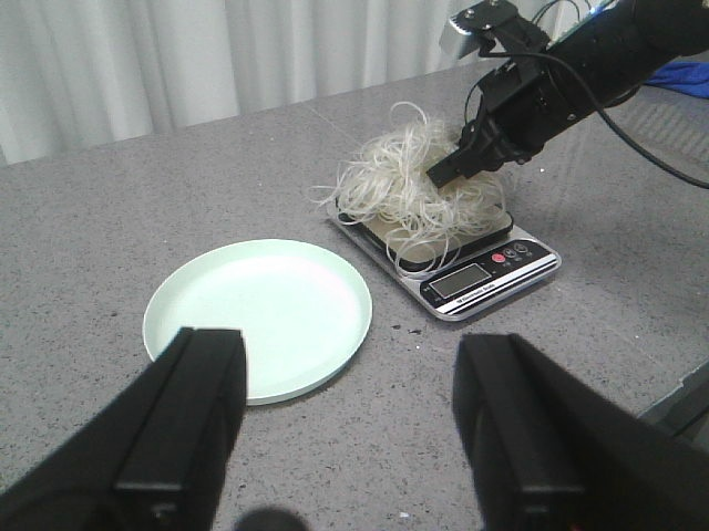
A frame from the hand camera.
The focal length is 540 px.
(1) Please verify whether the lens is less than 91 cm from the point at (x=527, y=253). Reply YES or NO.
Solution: YES
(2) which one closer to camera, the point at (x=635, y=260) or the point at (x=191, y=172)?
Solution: Going with the point at (x=635, y=260).
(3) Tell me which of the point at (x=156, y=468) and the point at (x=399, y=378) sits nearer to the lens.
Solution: The point at (x=156, y=468) is nearer.
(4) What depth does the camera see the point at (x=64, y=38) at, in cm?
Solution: The depth is 66.4 cm.
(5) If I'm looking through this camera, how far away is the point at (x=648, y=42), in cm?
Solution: Roughly 35.1 cm from the viewpoint.
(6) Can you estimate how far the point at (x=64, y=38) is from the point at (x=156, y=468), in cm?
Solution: That's roughly 72.8 cm.
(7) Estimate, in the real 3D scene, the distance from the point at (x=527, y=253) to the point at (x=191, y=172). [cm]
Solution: Somewhere around 40.6 cm.
